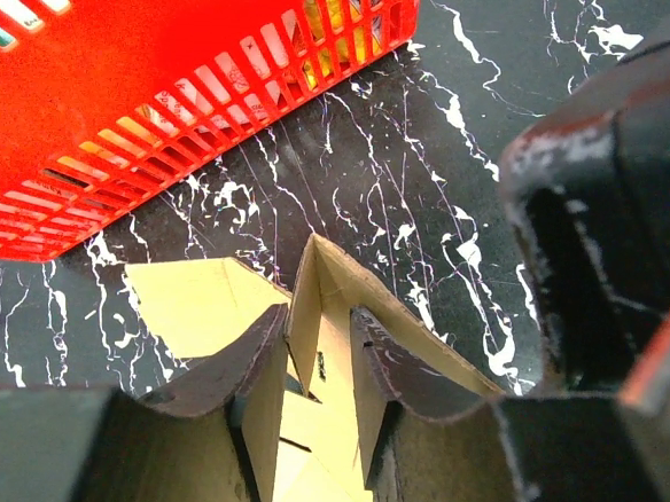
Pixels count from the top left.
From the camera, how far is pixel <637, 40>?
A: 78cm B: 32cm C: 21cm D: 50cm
B
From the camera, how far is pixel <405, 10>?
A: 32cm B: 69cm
A
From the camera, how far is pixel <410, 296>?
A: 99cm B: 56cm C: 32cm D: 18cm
C
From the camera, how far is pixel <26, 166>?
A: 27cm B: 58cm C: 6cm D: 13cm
A
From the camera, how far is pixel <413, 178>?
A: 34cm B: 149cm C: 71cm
A
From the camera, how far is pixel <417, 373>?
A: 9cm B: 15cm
A
